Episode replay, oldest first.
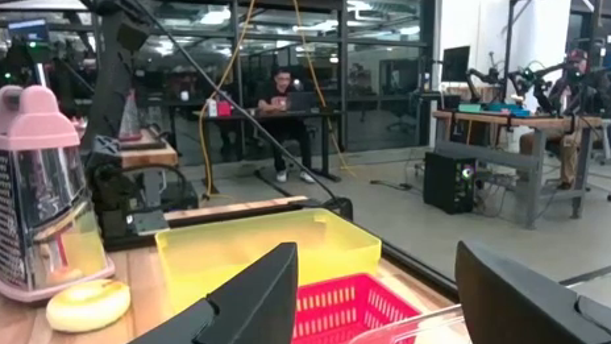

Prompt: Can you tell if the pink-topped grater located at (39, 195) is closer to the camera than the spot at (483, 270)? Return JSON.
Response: {"result": false}

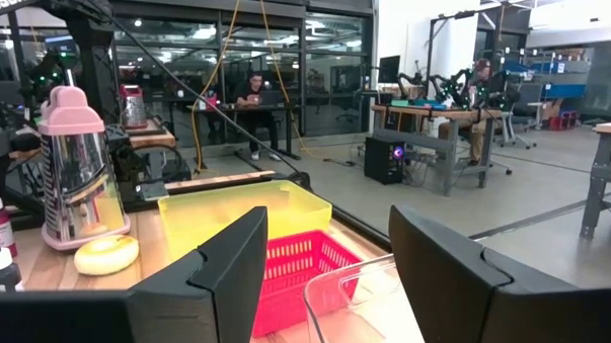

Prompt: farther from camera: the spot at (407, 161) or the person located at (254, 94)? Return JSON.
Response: {"result": "person located at (254, 94)"}

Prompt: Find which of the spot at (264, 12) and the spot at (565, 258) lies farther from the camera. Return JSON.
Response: {"result": "spot at (264, 12)"}

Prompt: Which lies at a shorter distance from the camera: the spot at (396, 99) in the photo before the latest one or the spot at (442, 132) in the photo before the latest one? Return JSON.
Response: {"result": "spot at (442, 132) in the photo before the latest one"}

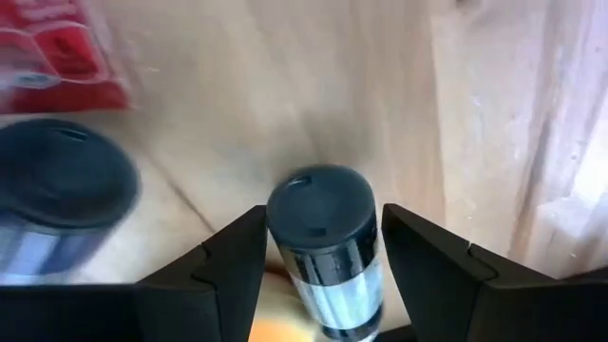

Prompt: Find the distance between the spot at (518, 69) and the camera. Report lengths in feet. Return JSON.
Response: {"result_ft": 0.3}

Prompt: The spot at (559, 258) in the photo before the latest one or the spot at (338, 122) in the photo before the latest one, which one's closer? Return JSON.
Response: {"result": "spot at (559, 258) in the photo before the latest one"}

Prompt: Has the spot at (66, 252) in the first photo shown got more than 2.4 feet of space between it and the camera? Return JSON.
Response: {"result": false}

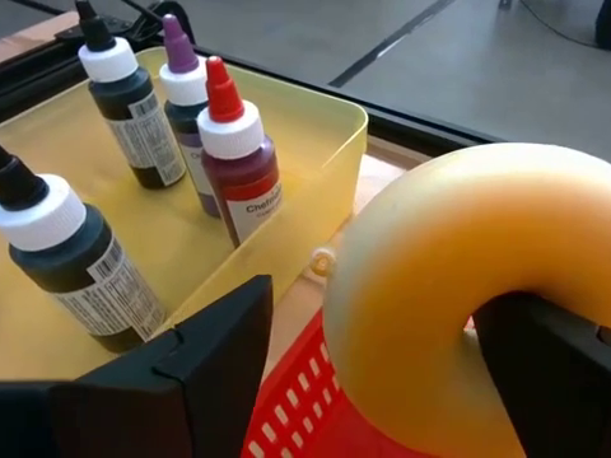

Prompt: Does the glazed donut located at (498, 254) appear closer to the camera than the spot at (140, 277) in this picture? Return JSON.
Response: {"result": true}

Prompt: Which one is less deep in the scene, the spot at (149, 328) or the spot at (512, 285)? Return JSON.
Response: {"result": "spot at (512, 285)"}

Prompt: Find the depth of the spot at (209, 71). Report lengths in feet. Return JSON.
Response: {"result_ft": 0.5}

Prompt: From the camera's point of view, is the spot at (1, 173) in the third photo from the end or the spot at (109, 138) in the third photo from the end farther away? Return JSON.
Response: {"result": "spot at (109, 138) in the third photo from the end"}

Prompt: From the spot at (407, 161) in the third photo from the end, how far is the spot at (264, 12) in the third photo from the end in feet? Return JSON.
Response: {"result_ft": 9.1}

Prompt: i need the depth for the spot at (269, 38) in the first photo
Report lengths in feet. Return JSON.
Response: {"result_ft": 15.2}

